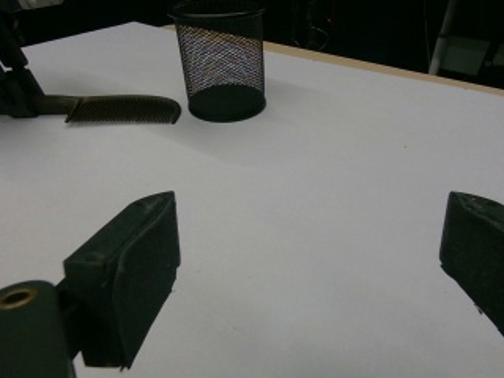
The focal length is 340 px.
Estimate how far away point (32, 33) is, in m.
1.063
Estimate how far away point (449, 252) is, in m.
0.094
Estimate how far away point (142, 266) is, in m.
0.071
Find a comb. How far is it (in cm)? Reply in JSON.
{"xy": [123, 107], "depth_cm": 35.2}
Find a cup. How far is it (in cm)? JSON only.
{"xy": [218, 24], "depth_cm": 28.2}
